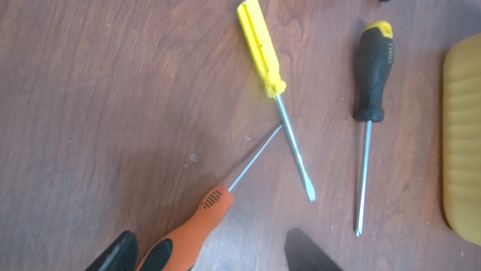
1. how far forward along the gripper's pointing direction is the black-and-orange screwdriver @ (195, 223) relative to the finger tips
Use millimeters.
21 millimeters
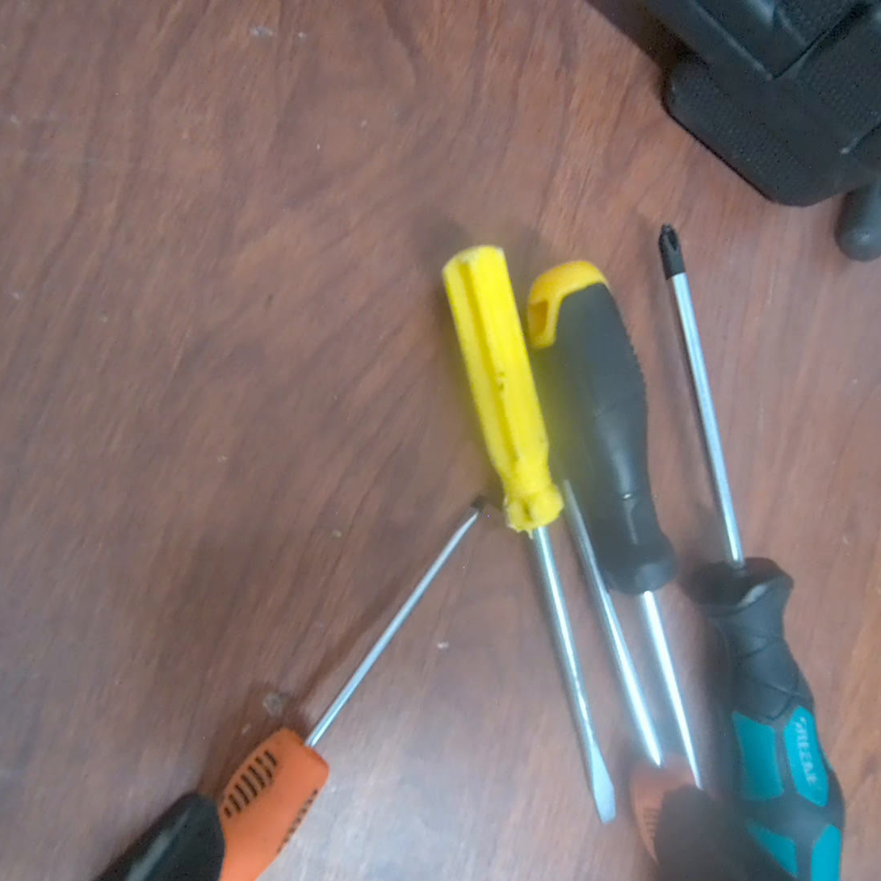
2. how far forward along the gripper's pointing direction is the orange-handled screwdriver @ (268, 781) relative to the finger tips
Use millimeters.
18 millimeters
